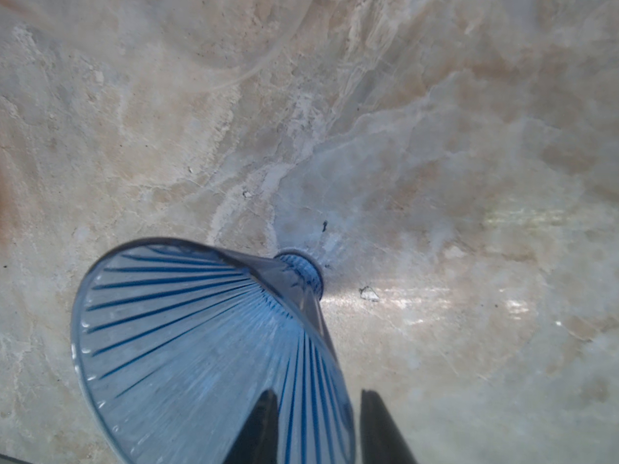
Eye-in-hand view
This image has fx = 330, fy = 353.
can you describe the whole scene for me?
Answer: a see-through blue ribbed cone, like a coffee dripper, is on a beige and grey marble-patterned surface. two dark gripper fingertips poke in at the bottom edge, and a faint clear curved object shows at the top left. bright light reflects off the surface on the right.
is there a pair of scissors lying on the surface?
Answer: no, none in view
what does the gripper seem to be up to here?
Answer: reaching for or handling a blue cone
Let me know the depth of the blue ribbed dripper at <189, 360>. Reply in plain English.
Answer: Its depth is about 5.3 in.
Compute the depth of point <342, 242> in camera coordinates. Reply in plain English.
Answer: Somewhere near 6.1 in.
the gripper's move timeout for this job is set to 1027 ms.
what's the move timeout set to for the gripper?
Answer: the move timeout is set to 1027 ms.
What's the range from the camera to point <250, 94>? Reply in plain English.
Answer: Depth: 5.8 in.
